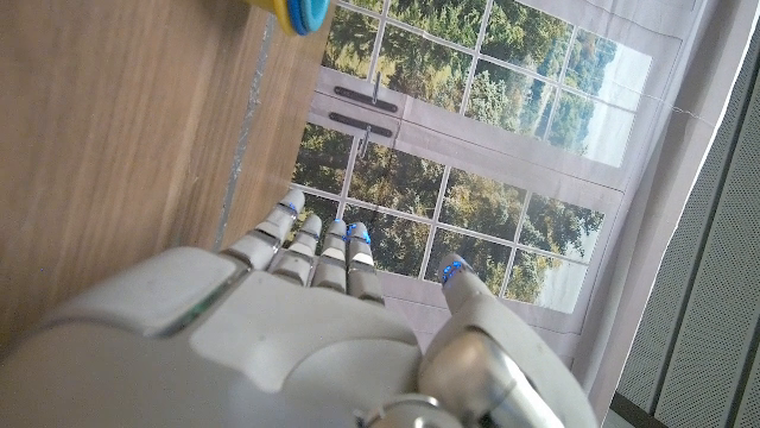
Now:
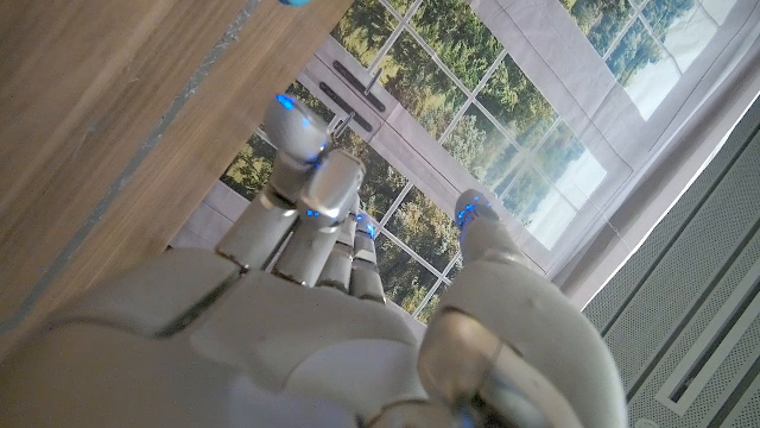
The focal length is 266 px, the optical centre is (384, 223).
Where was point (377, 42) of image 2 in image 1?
[366, 49]
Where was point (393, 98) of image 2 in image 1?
[401, 93]
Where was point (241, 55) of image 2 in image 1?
[264, 117]
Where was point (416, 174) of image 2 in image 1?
[449, 155]
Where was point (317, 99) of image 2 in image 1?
[332, 130]
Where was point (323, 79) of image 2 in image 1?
[330, 109]
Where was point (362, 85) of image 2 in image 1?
[368, 96]
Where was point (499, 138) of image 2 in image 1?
[520, 79]
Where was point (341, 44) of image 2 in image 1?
[334, 69]
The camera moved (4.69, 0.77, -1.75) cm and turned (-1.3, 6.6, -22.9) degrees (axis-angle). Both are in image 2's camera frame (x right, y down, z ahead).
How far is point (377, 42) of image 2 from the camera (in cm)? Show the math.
Same point in image 1: (366, 49)
Lens distortion: small, but non-square pixels can throw off triangulation
Estimated depth ≈ 51.6 cm
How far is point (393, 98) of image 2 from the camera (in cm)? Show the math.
Same point in image 1: (401, 93)
Lens distortion: small, but non-square pixels can throw off triangulation
Estimated depth ≈ 53.9 cm
